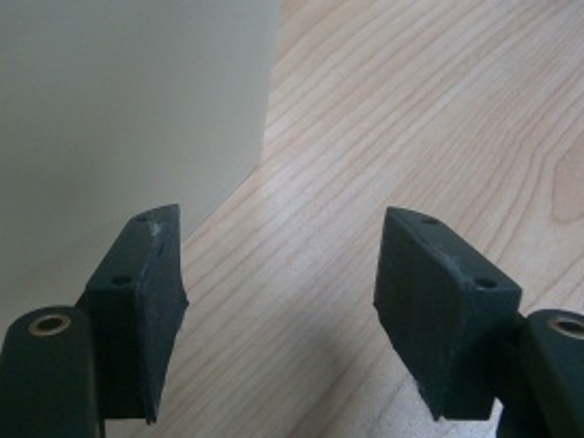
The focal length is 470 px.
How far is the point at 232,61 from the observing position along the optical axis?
0.107 m

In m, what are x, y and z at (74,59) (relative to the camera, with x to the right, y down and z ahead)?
(-0.032, -0.024, 0.066)

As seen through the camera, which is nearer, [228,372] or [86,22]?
[86,22]

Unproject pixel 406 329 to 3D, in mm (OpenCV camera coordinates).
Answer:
(21, 21, 91)

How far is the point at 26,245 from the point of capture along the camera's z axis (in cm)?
7.9

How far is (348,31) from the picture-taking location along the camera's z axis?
0.199 meters

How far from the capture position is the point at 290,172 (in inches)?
5.97

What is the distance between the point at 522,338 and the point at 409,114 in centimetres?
11.4

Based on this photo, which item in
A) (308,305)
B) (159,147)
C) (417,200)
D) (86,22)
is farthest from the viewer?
(417,200)

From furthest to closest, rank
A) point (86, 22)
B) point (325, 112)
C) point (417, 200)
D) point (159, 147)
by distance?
point (325, 112) → point (417, 200) → point (159, 147) → point (86, 22)

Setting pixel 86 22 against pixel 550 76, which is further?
pixel 550 76

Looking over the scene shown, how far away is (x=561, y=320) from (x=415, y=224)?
0.097 feet

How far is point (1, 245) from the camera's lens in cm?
7.4

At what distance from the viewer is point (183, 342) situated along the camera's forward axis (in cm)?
11.6

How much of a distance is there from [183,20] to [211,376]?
8.0 centimetres

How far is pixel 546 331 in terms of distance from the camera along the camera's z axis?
6.9cm

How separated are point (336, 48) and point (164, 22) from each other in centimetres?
12.3

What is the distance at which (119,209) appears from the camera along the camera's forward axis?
0.283ft

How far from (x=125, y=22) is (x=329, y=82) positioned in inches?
4.58

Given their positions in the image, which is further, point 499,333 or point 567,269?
point 567,269

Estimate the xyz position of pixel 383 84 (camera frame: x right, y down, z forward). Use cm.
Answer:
(3.3, -5.0, 18.1)

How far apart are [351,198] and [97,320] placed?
9.6 cm

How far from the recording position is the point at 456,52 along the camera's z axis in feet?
0.641
